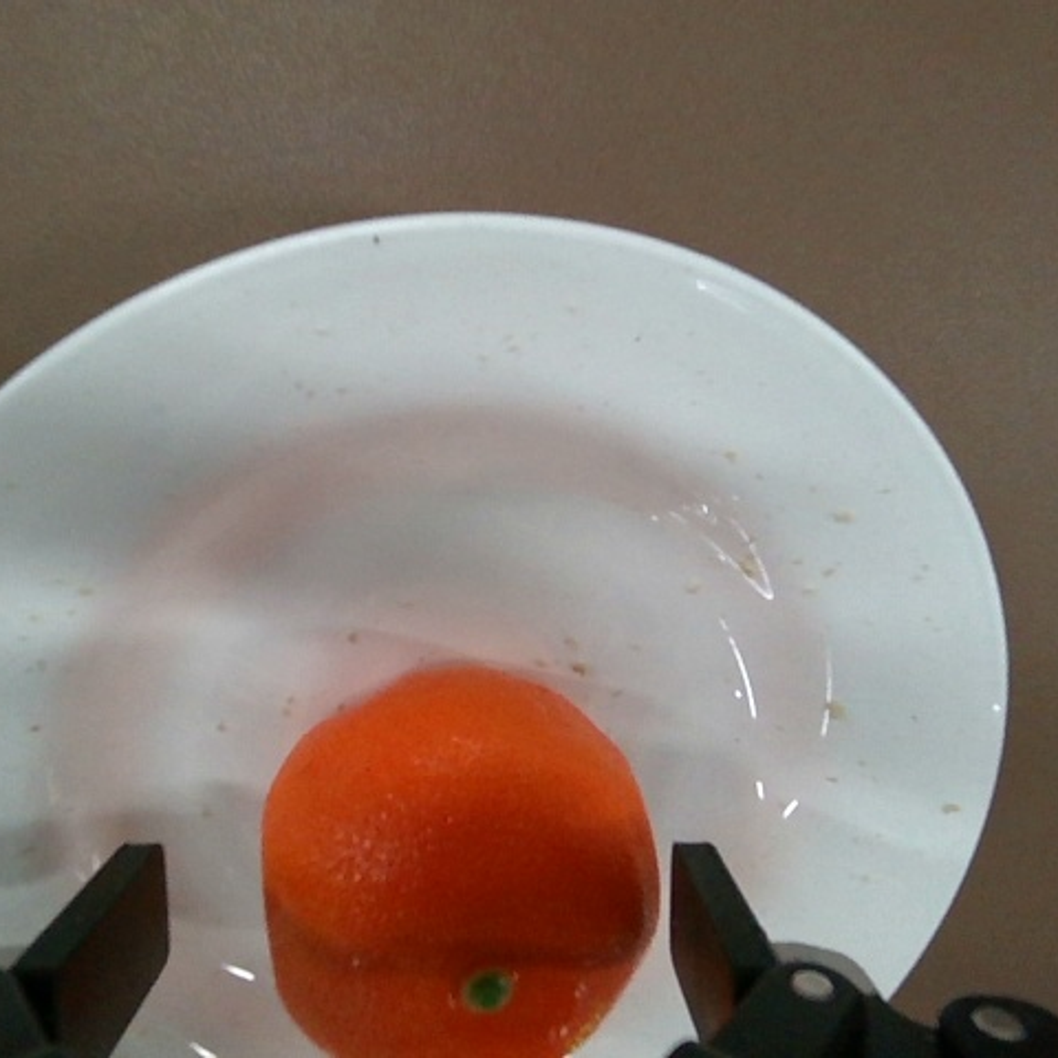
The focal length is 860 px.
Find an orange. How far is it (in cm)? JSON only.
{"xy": [461, 849], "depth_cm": 13.4}
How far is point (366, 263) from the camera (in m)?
0.12
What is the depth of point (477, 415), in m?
0.15
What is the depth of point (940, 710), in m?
0.17
